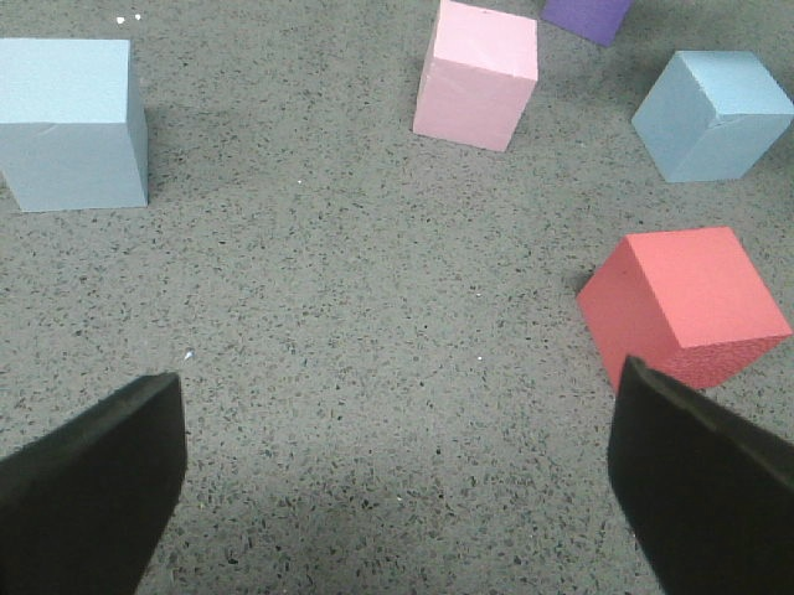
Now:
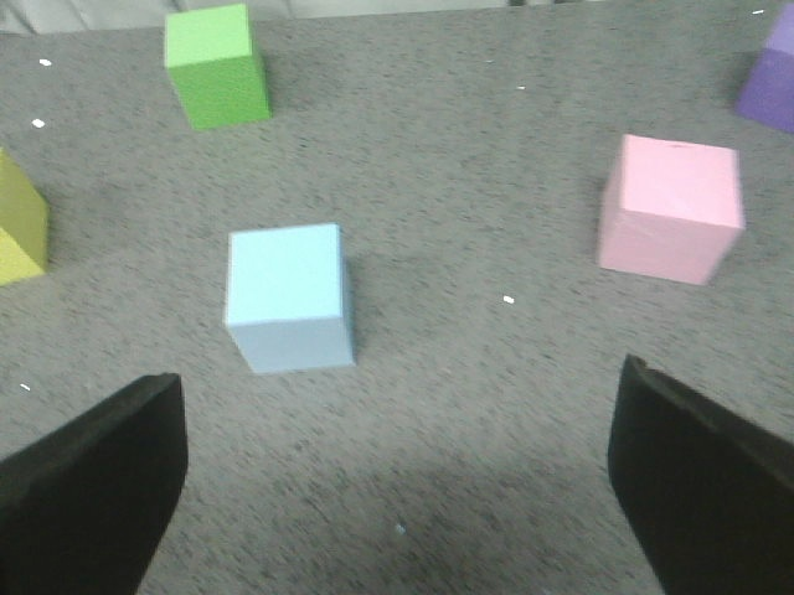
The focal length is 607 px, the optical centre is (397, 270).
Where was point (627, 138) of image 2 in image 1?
[443, 2]
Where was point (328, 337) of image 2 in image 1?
[111, 157]
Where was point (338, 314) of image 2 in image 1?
[123, 122]
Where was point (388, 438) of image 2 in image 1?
[183, 275]
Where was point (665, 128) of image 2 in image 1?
hidden
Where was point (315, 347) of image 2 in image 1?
[97, 173]
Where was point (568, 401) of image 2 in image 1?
[376, 244]
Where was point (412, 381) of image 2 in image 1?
[214, 223]
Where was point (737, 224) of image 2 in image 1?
[534, 77]
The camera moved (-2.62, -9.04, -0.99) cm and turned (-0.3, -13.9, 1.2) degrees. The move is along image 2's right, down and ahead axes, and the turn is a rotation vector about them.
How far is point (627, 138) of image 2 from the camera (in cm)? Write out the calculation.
In image 1: (443, 2)
Lens distortion: small
Without the rotation = (443, 2) rotated by (0.3, 13.9, -1.2) degrees = (591, -18)
Parallax in y = -18 - 138 = -156 px
Pixels from centre = -18 - 270 = -288 px
Depth = (focal length * move down - pixels from centre * move ahead) / parallax = (607 * (-9.04) - (-288) * (-0.99)) / (-156) = (-5487.28 - 285.12) / (-156) = -5772.4 / (-156) = 37.0 cm
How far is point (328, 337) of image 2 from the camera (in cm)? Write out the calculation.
In image 1: (111, 157)
Lens distortion: small
Without the rotation = (111, 157) rotated by (0.3, 13.9, -1.2) degrees = (273, 167)
Parallax in y = 167 - 337 = -170 px
Pixels from centre = 167 - 270 = -103 px
Depth = (focal length * move down - pixels from centre * move ahead) / parallax = (607 * (-9.04) - (-103) * (-0.99)) / (-170) = (-5487.28 - 101.97) / (-170) = -5589.25 / (-170) = 32.9 cm
